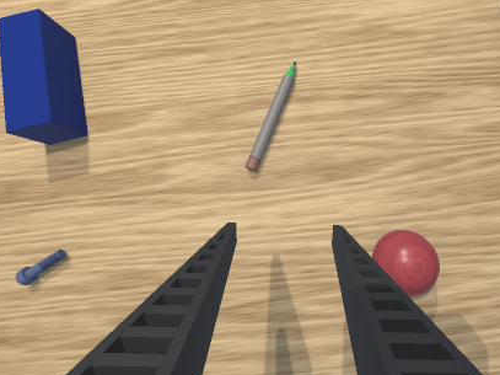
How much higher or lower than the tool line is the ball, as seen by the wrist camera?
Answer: down by 3.3 cm
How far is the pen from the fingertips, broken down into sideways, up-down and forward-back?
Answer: left by 1.2 cm, up by 4.1 cm, forward by 10.1 cm
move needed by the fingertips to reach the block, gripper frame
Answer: left by 17.7 cm, up by 7.3 cm, forward by 8.9 cm
